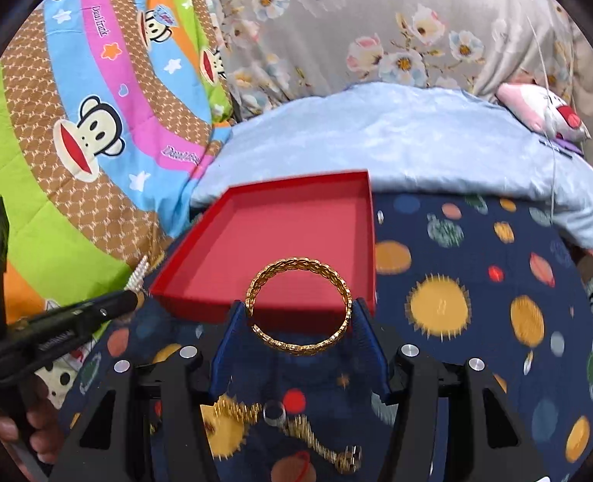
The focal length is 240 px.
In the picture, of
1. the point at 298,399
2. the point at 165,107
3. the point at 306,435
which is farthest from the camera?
the point at 165,107

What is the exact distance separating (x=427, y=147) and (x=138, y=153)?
2.165 feet

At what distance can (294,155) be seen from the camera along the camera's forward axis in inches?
18.89

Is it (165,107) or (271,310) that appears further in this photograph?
(165,107)

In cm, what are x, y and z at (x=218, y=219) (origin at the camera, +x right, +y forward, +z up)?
(-12.7, 37.0, 3.5)

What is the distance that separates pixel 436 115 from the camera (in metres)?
0.587

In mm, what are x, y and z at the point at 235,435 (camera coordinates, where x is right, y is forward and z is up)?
(-52, 144, -162)

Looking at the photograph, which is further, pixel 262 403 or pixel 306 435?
pixel 262 403

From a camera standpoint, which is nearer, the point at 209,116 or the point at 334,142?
the point at 334,142

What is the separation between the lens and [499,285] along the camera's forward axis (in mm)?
184

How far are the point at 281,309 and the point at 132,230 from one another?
0.374 m

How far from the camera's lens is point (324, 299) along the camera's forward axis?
0.776 ft

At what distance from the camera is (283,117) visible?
83.7 cm

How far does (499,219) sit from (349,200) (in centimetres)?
24.3

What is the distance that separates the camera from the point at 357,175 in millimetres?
339

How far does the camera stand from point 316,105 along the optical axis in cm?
87.0

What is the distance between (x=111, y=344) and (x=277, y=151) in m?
0.500

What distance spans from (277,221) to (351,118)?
1.630 ft

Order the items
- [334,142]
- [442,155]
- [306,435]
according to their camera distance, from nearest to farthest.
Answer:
[306,435]
[442,155]
[334,142]

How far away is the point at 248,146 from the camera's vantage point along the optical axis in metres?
0.606

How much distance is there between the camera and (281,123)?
0.757m

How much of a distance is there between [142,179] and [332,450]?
58.3 centimetres

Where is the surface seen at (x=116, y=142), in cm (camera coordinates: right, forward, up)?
(-42.1, 40.4, 23.4)
